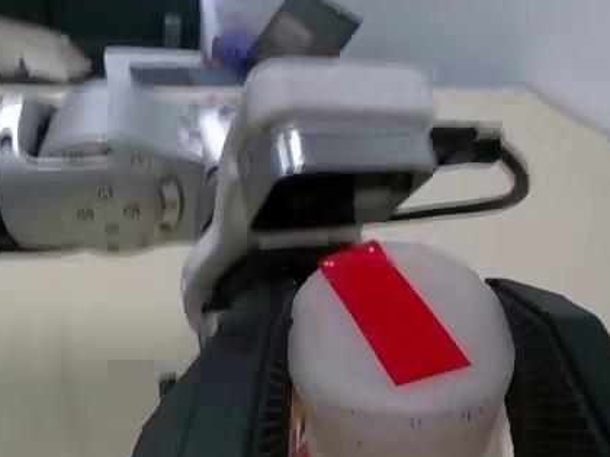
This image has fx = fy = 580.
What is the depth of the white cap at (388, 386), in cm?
8.2
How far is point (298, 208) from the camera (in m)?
0.141
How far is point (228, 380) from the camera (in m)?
0.070
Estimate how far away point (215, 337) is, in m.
0.079
